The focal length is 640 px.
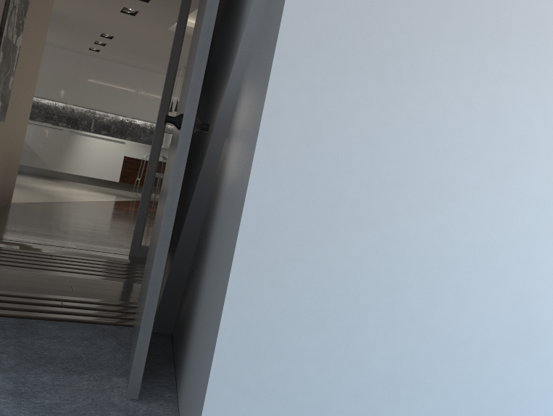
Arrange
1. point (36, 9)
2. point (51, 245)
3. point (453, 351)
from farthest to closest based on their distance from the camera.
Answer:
1. point (36, 9)
2. point (51, 245)
3. point (453, 351)

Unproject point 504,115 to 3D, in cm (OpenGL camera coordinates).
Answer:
(68, 27, -183)

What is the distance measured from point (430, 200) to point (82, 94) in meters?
12.2

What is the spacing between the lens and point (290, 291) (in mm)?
1734

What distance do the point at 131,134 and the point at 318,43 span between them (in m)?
12.5

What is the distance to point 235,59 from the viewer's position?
2275mm

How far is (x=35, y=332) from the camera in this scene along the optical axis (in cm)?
285

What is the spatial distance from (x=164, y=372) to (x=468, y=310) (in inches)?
51.4

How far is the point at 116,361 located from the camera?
264 cm

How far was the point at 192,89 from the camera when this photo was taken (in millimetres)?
2218

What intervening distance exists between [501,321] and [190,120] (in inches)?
47.7

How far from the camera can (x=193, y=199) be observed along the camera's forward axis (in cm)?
266

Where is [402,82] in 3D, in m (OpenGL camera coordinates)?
(0.35, 0.35, -1.75)

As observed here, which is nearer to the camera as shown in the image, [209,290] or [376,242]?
[376,242]

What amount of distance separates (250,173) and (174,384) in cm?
115

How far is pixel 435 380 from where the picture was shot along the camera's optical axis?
185 centimetres

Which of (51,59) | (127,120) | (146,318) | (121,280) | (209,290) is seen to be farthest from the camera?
(127,120)

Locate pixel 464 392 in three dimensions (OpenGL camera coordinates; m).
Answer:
(0.55, -0.55, -1.87)

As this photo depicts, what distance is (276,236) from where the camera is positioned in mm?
1713

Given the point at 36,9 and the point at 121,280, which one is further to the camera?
the point at 36,9

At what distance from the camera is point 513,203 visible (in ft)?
6.08

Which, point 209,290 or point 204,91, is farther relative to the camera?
point 204,91

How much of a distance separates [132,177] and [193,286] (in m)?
11.0
